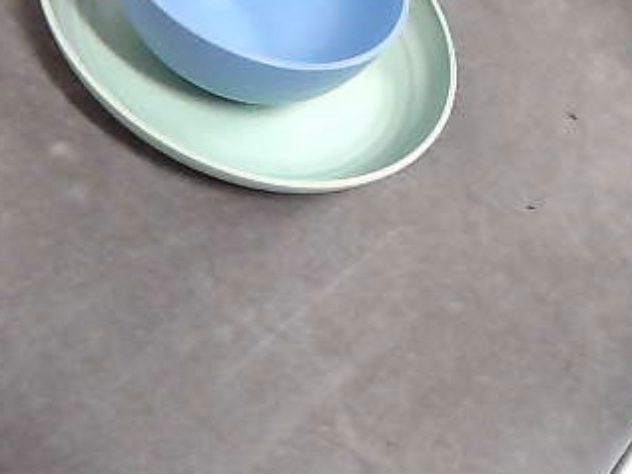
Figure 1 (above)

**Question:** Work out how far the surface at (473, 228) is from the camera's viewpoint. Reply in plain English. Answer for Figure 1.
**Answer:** That's 440 millimeters.

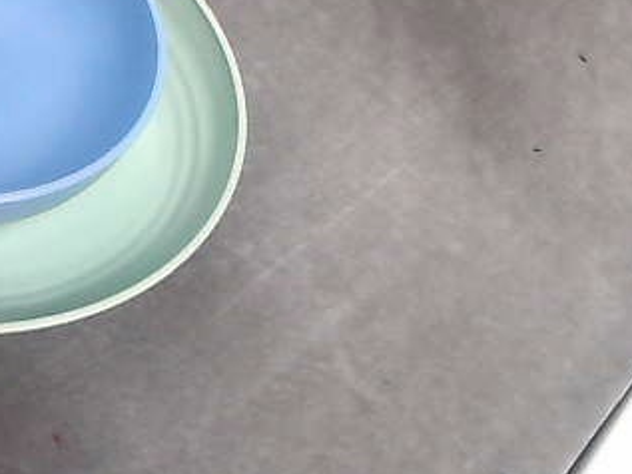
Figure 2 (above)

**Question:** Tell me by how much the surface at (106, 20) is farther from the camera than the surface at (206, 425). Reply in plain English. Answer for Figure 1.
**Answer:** That's about 75 millimeters.

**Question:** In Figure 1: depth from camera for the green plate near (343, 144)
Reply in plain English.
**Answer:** Around 432 millimeters.

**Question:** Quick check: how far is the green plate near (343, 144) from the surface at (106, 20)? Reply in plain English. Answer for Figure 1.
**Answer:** Estimated: 119 millimeters.

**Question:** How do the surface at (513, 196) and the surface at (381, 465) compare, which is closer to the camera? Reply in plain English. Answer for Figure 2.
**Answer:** Looks like the surface at (381, 465).

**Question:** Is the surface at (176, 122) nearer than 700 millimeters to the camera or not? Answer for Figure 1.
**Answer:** yes

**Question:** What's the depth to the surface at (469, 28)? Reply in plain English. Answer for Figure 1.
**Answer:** Estimated at 519 millimeters.

